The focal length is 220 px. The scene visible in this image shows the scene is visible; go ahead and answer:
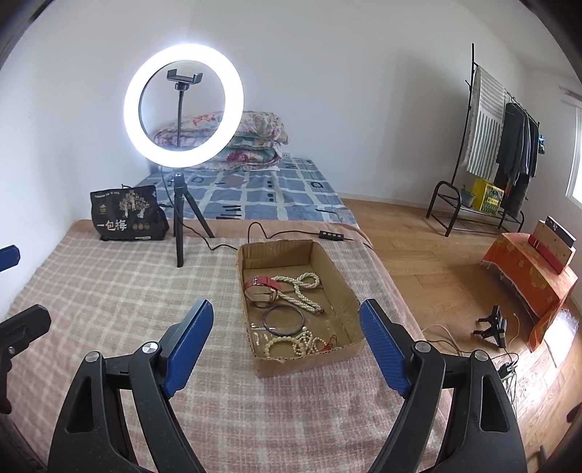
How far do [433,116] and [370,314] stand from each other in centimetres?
209.0

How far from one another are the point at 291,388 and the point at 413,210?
1955 mm

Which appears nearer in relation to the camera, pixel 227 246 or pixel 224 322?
pixel 224 322

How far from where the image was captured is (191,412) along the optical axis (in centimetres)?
21.0

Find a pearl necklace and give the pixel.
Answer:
[298,282]

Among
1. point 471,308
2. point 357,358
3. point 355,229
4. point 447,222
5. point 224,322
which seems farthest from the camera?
point 447,222

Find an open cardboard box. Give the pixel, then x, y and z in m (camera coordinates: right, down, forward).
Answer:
(309,364), at (0.031, 0.164, 0.268)

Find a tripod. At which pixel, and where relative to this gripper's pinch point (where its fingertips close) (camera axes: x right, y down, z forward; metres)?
(178, 226), offset (-0.236, -0.071, 0.321)

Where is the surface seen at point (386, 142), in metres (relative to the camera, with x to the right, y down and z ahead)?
(0.807, -0.798, 1.543)

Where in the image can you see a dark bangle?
[284, 318]

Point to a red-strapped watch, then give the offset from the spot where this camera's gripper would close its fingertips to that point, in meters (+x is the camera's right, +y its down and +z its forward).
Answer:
[262, 286], offset (-0.044, 0.042, 0.264)

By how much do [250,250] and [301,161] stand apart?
1.179 meters

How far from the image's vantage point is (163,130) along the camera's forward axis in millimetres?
930

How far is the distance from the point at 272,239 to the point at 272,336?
289 millimetres

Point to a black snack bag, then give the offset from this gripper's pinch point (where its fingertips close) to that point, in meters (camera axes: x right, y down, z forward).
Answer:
[127,215], offset (-0.416, -0.106, 0.349)

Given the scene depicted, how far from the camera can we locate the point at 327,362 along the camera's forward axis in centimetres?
28.1

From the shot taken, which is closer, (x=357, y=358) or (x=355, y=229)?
(x=357, y=358)

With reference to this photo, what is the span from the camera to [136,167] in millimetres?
918

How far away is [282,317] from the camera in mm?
365

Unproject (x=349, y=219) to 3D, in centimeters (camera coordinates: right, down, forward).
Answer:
(21.9, -7.8, 75.6)

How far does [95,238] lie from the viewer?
490 mm

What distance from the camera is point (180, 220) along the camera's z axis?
1.475 feet

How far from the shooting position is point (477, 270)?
1075 mm
